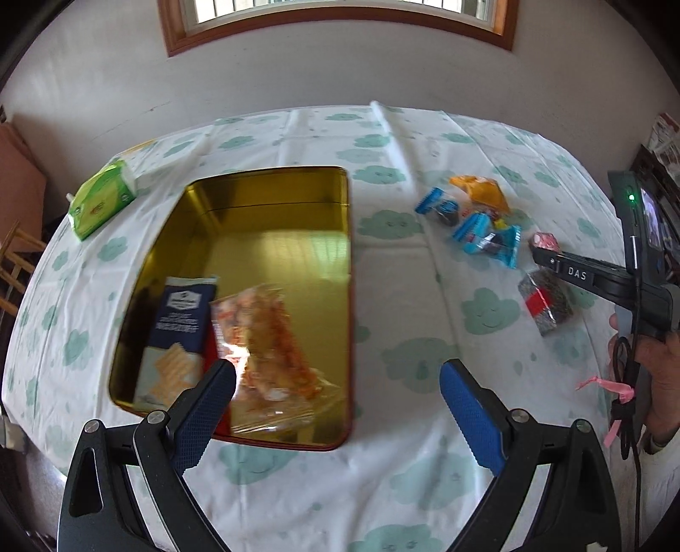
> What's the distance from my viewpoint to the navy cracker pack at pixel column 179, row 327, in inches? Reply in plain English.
Somewhere near 6.7 inches.
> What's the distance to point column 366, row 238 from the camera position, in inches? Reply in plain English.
Approximately 9.9 inches.
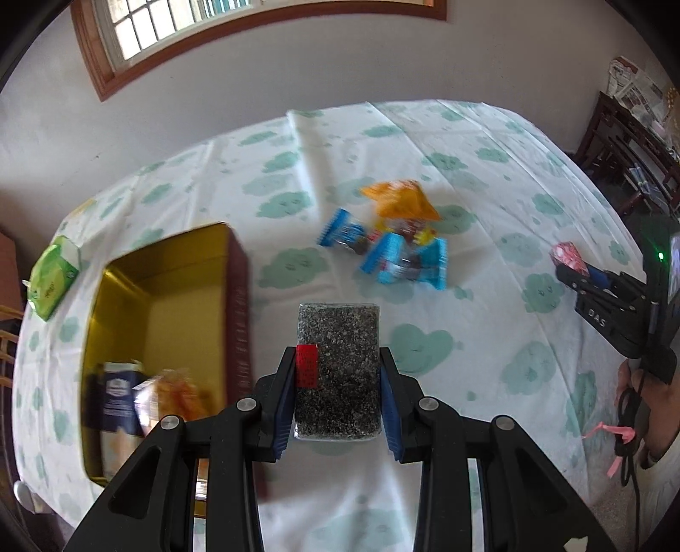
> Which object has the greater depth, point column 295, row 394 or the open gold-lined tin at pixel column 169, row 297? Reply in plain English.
The open gold-lined tin at pixel column 169, row 297 is further away.
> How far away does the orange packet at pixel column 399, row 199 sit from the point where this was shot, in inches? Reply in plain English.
Approximately 9.0 inches.
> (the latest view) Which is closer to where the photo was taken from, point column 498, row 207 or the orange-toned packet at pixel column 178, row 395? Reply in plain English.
The closer one is the orange-toned packet at pixel column 178, row 395.
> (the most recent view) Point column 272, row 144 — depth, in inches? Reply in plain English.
Around 14.6 inches.
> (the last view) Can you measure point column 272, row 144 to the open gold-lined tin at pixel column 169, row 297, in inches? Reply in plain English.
Around 11.3 inches, point to point.
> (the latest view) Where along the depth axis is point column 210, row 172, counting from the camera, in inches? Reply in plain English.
Around 13.7 inches.
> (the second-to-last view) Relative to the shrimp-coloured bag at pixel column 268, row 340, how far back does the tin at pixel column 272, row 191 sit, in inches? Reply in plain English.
Roughly 4.0 inches.
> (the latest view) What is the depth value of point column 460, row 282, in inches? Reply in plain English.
Approximately 8.7 inches.
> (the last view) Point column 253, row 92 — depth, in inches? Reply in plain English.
Roughly 32.0 inches.
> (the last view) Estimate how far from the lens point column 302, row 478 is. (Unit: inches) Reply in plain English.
6.0 inches from the camera.
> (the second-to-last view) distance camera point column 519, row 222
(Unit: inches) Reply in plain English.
Around 10.5 inches.
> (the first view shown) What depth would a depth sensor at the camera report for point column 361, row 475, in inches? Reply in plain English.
About 5.7 inches from the camera.
